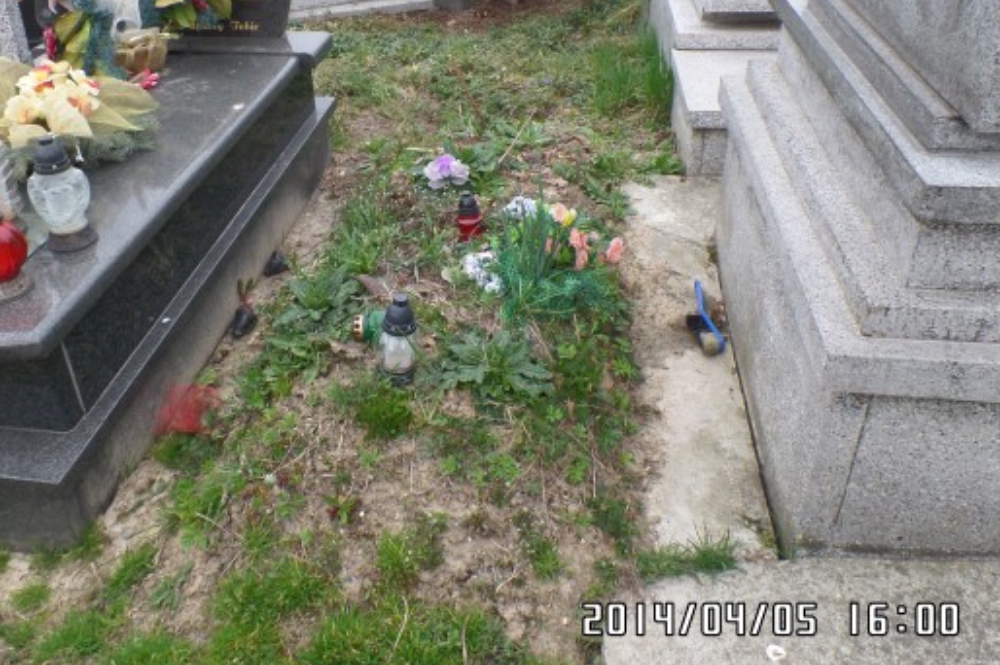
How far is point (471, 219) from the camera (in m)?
3.019
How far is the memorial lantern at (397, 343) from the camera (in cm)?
228.5
